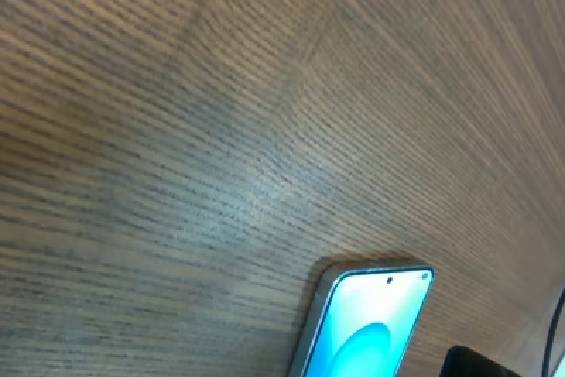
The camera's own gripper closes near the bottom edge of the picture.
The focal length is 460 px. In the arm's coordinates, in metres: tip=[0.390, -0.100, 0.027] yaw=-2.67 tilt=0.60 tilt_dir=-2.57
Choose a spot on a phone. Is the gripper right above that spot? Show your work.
Phone: pixel (370, 297)
Spot straight below the gripper: (136, 277)
Gap right in the image ≈ 0.095 m
Gap up in the image ≈ -0.037 m
Image right, in the arm's axes = (cos(yaw), sin(yaw)) = (cos(-2.67), sin(-2.67)) = (-0.891, -0.454)
Image up, in the arm's axes = (-sin(yaw), cos(yaw)) = (0.454, -0.891)
Move = gap right * image right + gap up * image up = 0.095 * (-0.891, -0.454) + (-0.037) * (0.454, -0.891) = (-0.101, -0.010) m
New position = tip + move = (0.390, -0.100) + (-0.101, -0.010) = (0.289, -0.110) m
Length of the move = sqrt((-0.101)^2 + (-0.010)^2) = 0.101 m
Lined up (within 0.02 m)? 0.101 >= 0.02, so no
